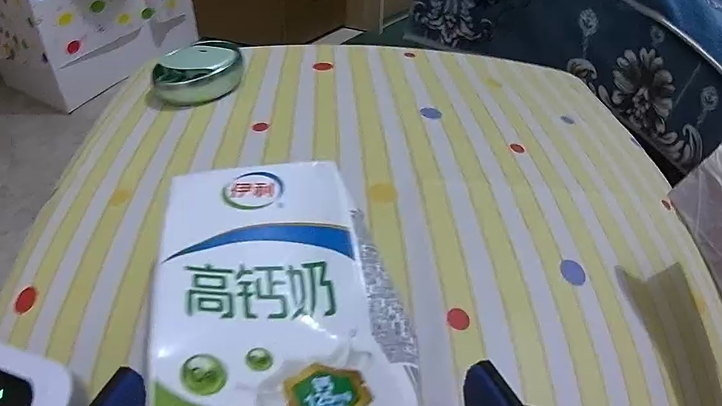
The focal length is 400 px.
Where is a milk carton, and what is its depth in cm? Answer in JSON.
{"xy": [284, 369], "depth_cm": 10.4}
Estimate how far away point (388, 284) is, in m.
0.13
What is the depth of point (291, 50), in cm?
31.0
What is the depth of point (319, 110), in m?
0.24
